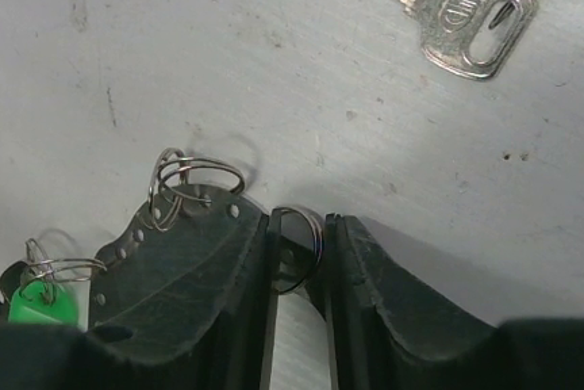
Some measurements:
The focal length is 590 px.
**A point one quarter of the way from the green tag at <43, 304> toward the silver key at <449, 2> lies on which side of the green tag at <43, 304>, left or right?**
Right.

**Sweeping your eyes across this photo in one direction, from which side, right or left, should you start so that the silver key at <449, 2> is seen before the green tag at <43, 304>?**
Right.

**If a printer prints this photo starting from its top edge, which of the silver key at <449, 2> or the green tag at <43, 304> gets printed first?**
The silver key.

